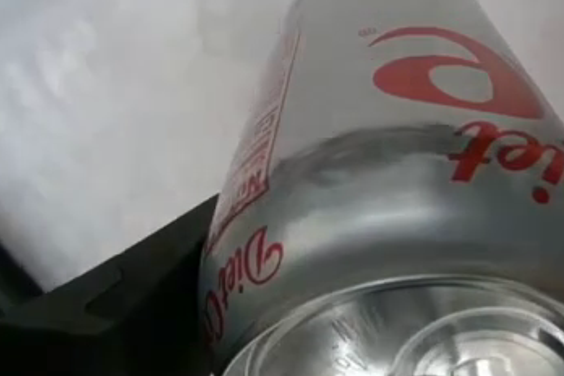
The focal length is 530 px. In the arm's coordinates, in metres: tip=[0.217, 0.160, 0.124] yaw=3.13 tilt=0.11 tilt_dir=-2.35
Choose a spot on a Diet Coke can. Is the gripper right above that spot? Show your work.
Diet Coke can: pixel (420, 273)
Spot straight below the gripper: (385, 215)
Offset right in the picture ~ -0.004 m
Offset up in the picture ~ 0.016 m (measured in the arm's xy plane; from this camera angle, the point appears below the landing spot)
Picture right, in the arm's axes = (cos(yaw), sin(yaw)) = (cos(3.13), sin(3.13)) = (-1.000, 0.012)
Picture up, in the arm's axes = (-sin(yaw), cos(yaw)) = (-0.012, -1.000)
Move = offset right * picture right + offset up * picture up = -0.004 * (-1.000, 0.012) + 0.016 * (-0.012, -1.000) = (0.004, -0.016) m
Goal = tip + move = (0.217, 0.160) + (0.004, -0.016) = (0.221, 0.144) m
Distance to move = sqrt(0.004**2 + (-0.016)**2) = 0.016 m
Lined up (within 0.02 m)? 0.016 < 0.02, so yes
